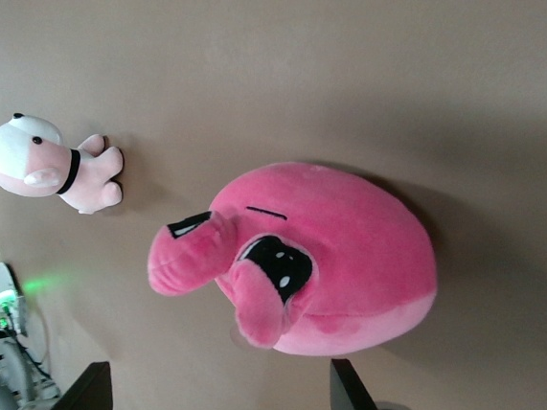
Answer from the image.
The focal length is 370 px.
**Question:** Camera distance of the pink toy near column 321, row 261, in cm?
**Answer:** around 21.4 centimetres

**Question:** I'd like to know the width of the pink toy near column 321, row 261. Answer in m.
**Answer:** around 0.167 metres

